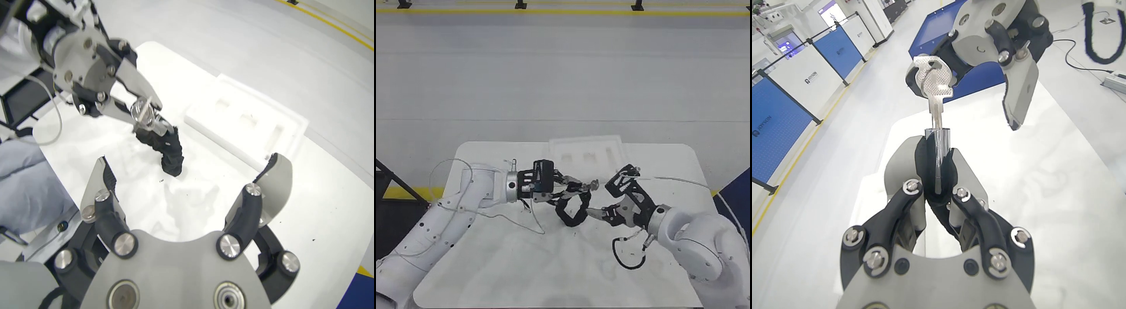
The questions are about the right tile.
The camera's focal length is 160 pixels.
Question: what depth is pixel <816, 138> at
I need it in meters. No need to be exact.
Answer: 2.72 meters

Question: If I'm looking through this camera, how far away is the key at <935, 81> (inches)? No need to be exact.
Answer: 5 inches

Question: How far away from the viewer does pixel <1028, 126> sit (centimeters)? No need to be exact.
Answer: 44 centimeters

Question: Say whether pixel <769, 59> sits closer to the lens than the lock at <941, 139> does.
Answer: nope

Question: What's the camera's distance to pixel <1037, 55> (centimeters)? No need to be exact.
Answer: 11 centimeters

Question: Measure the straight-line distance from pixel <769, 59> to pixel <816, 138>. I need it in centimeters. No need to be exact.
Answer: 360 centimeters

